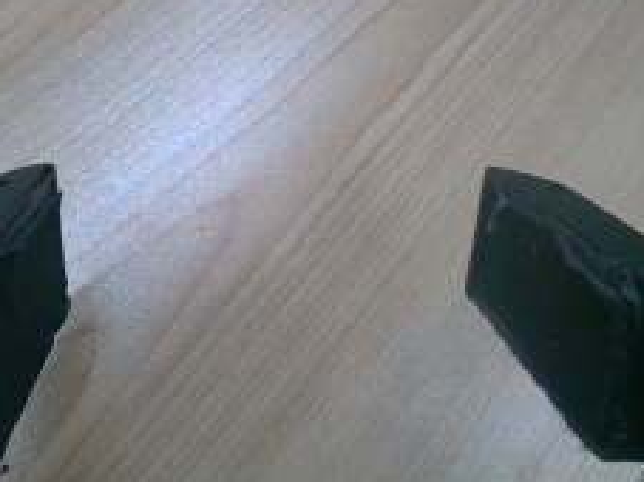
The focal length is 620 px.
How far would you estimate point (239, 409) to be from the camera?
11.6 cm

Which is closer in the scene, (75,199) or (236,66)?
(75,199)

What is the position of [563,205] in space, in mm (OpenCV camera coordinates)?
(34, -5, 95)

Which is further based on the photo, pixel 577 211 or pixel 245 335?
pixel 245 335

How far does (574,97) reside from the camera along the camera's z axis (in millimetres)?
167

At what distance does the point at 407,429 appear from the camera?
0.407 feet

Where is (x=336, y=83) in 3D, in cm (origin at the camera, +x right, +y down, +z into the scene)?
(0.3, -3.8, 14.9)

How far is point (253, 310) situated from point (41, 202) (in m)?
0.05

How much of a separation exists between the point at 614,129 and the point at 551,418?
0.253 feet

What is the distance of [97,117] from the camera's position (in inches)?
5.04

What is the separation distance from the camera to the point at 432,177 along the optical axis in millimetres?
147

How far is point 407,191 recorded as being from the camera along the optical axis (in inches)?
5.64

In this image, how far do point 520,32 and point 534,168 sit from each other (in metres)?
0.04

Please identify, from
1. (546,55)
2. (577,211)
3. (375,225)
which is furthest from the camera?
(546,55)

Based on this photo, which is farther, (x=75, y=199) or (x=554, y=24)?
(x=554, y=24)

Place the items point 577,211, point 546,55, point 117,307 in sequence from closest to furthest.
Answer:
point 577,211 < point 117,307 < point 546,55

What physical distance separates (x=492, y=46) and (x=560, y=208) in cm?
8.7

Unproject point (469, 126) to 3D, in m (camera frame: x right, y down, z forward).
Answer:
(0.035, -0.028, 0.155)

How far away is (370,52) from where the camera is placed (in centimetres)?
15.5

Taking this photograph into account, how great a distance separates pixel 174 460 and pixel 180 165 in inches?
2.35

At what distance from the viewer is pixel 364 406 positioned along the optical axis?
12.3 centimetres

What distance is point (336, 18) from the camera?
156 millimetres

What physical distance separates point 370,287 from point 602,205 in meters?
0.06
